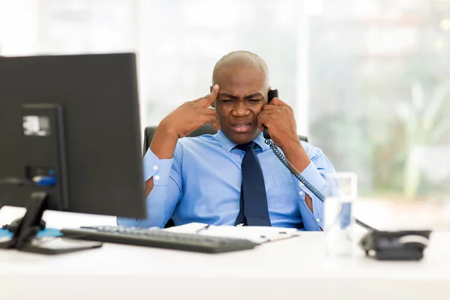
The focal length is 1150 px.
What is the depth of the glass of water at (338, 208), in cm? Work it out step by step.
Endpoints: (342, 171), (335, 256)
Actual span ~ 15.9 cm
Span in pixels = sqrt((342 - 335)**2 + (256 - 171)**2) = 85 px
Distance = focal length * actual span / span in pixels = 1150 * 15.9 / 85 = 215.1 cm
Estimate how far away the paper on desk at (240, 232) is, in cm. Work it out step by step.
Endpoints: (164, 228), (299, 235)
Actual span ~ 28.0 cm
Span in pixels = sqrt((299 - 164)**2 + (235 - 228)**2) = 135 px
Distance = focal length * actual span / span in pixels = 1150 * 28.0 / 135 = 238.5 cm
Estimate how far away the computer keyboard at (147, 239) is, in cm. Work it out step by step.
Endpoints: (64, 228), (254, 248)
Actual span ~ 37.2 cm
Span in pixels = sqrt((254 - 64)**2 + (248 - 228)**2) = 191 px
Distance = focal length * actual span / span in pixels = 1150 * 37.2 / 191 = 224.0 cm
